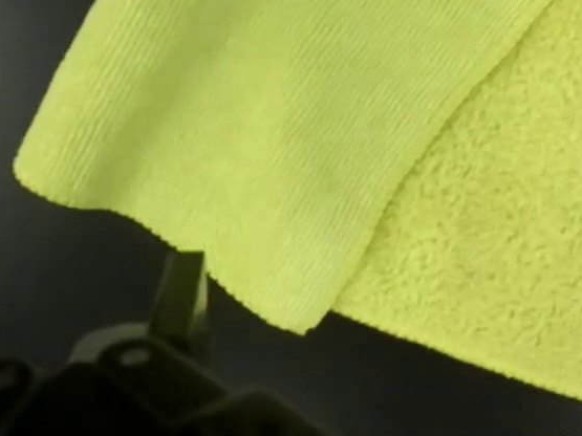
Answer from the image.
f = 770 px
The real-world distance between the spot at pixel (172, 278) and the cloth near (308, 33) is approximately 9.7 cm.
Looking through the camera, the cloth near (308, 33) is about 21.2 cm away.
The scene depth at the spot at pixel (359, 422) is 24.0 cm.
The estimated depth of the spot at pixel (397, 363) from the camera is 23.6 cm.
